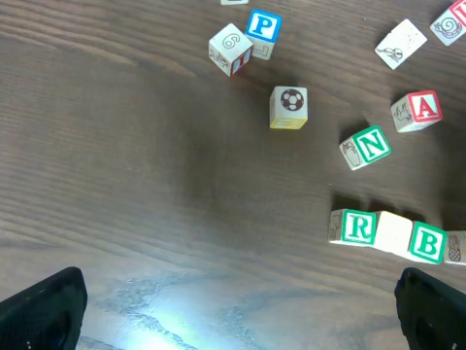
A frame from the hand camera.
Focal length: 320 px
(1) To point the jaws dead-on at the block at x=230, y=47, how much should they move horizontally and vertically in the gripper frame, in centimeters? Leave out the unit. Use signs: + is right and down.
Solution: -0.7, -5.1
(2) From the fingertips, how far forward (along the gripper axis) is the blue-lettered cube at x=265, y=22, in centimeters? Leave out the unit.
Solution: 25.9
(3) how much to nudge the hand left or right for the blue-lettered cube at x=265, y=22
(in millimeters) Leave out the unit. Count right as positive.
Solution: 26
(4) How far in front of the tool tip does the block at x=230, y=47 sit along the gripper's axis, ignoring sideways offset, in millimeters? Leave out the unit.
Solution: 240
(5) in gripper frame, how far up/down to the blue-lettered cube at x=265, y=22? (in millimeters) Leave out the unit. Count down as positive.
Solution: -71
